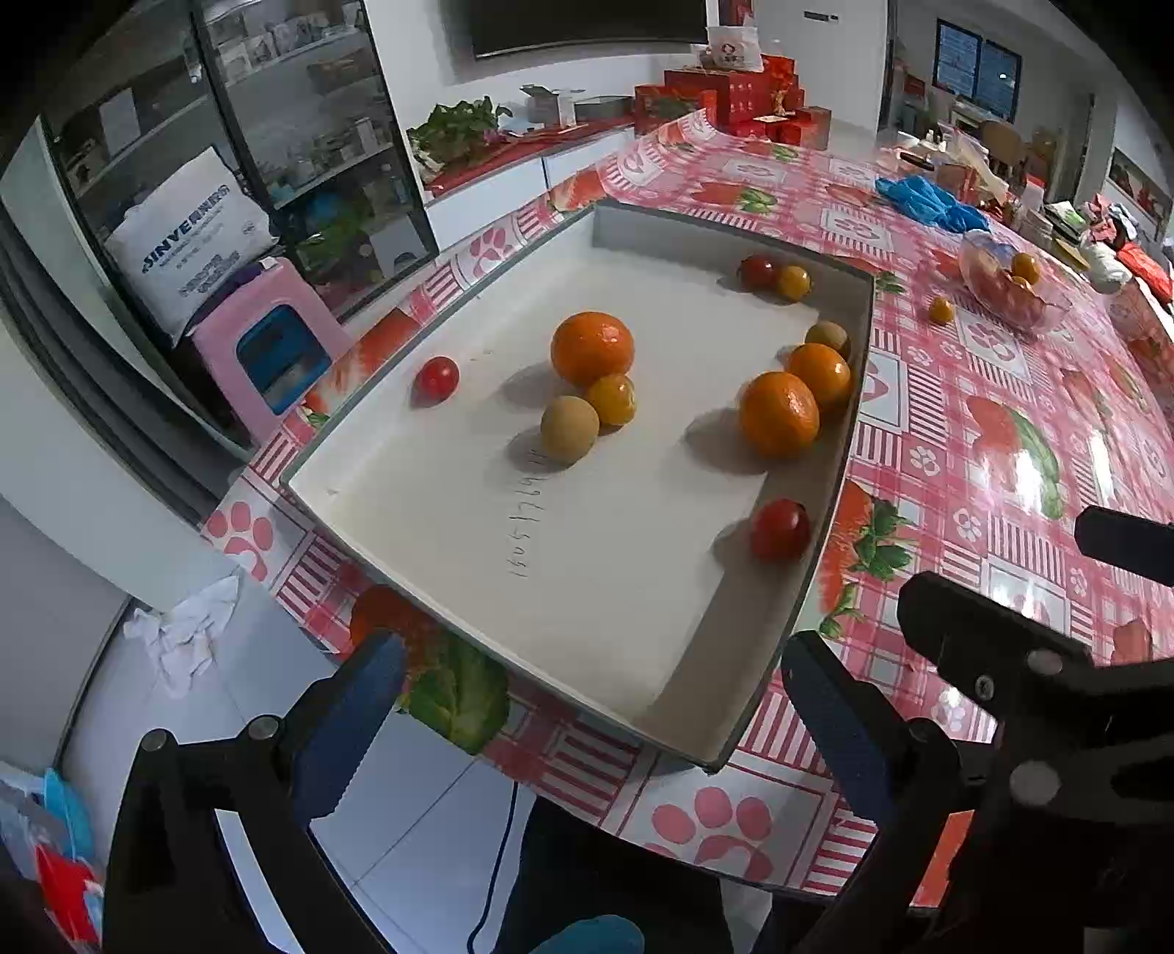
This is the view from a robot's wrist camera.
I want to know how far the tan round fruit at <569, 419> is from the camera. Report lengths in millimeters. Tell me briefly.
About 186 mm.
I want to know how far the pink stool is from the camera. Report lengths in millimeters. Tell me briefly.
About 785 mm.
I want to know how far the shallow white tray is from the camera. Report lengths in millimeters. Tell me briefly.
About 173 mm.
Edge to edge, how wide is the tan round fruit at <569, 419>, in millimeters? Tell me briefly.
Somewhere near 25 mm.
